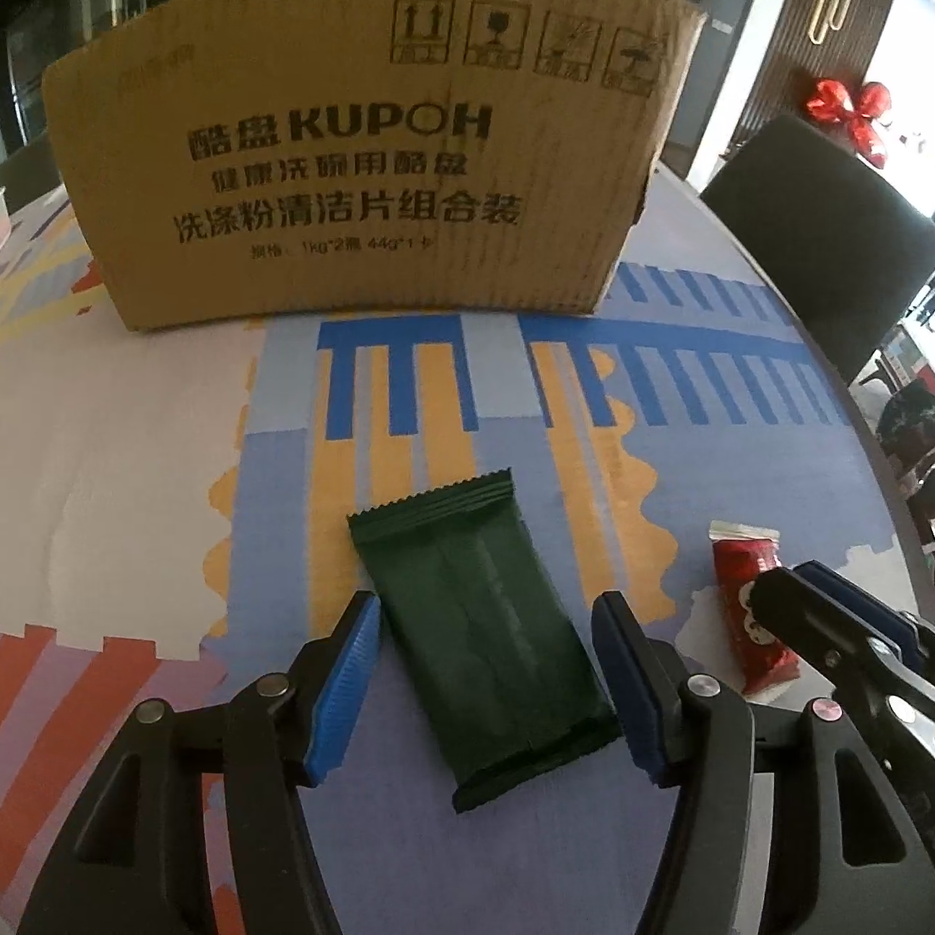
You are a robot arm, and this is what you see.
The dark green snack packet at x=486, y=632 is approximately 4.5 centimetres in width.
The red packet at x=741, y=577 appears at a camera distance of 12.5 centimetres.
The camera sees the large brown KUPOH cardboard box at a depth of 11.5 centimetres.
